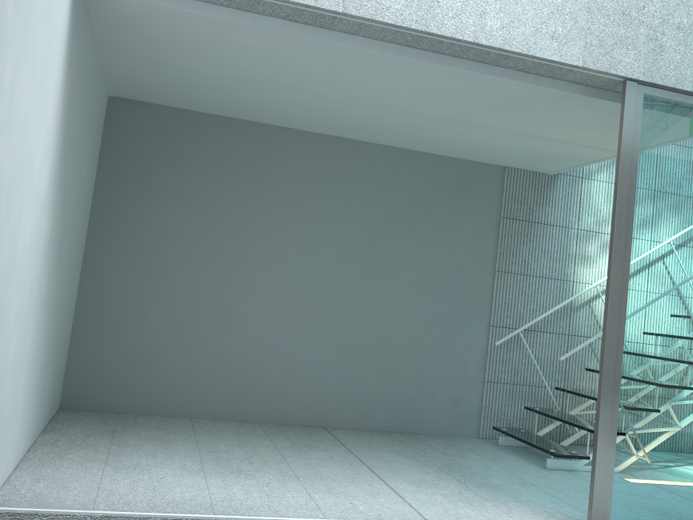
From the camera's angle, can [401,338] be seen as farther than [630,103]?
Yes

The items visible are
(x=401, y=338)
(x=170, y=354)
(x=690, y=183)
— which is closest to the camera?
(x=690, y=183)

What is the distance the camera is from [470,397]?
517cm

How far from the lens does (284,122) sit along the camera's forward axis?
15.5 ft

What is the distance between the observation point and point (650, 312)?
10.7ft

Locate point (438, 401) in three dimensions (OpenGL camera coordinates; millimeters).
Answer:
(654, -1005, -5103)

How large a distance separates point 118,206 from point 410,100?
2022 mm

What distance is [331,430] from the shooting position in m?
4.81

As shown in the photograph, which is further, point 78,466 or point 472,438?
point 472,438

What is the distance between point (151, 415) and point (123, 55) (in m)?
2.24

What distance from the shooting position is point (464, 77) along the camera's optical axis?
338 cm

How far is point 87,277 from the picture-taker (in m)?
4.51

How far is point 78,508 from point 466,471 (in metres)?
2.17

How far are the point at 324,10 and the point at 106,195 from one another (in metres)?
2.29

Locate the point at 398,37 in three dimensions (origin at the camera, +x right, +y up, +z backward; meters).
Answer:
(0.23, 0.98, -3.08)

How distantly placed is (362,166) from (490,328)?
59.4 inches

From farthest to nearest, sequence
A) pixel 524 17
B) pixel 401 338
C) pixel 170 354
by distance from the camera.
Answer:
pixel 401 338 > pixel 170 354 > pixel 524 17

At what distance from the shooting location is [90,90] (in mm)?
3634

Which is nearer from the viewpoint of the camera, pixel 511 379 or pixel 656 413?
pixel 656 413

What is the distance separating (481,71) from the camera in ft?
10.8

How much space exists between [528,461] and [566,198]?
6.59 ft

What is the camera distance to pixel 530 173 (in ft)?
17.5

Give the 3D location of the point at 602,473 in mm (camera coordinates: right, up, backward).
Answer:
(1129, -940, -3170)
